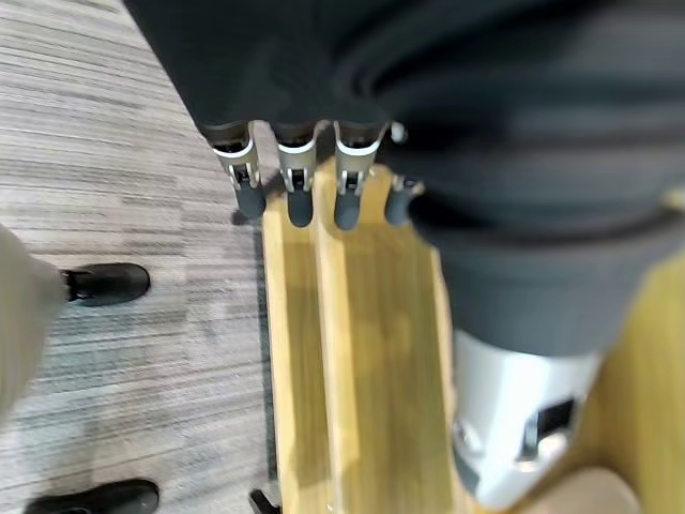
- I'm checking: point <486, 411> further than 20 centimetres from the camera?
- No
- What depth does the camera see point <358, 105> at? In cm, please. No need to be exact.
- 7 centimetres
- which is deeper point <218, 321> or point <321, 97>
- Point <218, 321>
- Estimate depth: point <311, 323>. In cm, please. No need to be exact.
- 56 centimetres
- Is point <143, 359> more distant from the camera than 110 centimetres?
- No
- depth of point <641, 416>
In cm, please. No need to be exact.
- 30 centimetres
